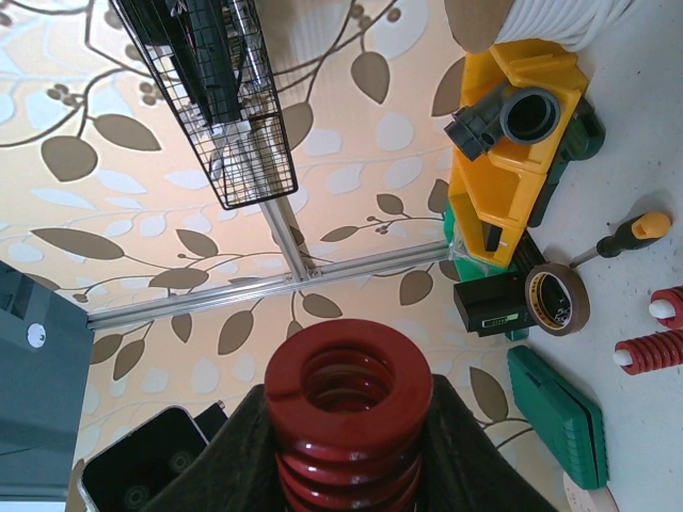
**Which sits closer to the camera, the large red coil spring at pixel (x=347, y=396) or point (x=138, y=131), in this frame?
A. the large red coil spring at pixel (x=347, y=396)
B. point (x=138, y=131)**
A. the large red coil spring at pixel (x=347, y=396)

